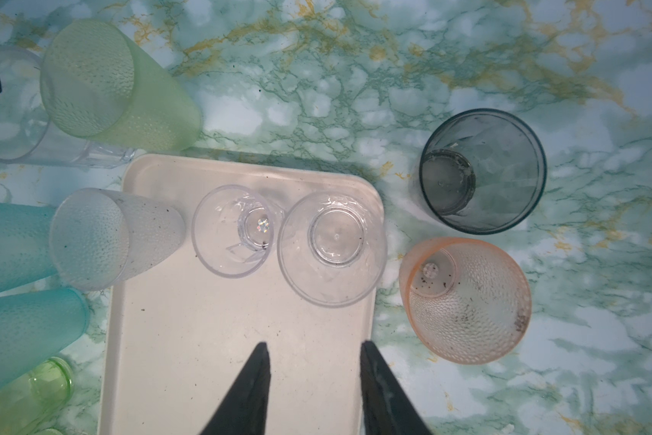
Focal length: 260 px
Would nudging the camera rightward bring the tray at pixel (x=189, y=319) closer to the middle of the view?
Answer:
no
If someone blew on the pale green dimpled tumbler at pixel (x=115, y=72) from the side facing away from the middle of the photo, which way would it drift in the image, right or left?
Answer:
right
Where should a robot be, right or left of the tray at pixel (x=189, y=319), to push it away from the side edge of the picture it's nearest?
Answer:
left
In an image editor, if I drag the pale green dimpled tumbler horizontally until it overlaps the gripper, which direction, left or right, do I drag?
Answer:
right
